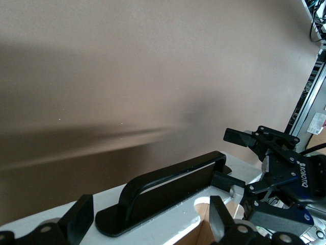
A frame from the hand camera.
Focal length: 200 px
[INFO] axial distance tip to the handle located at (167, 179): 48 mm
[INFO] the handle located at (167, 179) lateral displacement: Right 14 mm
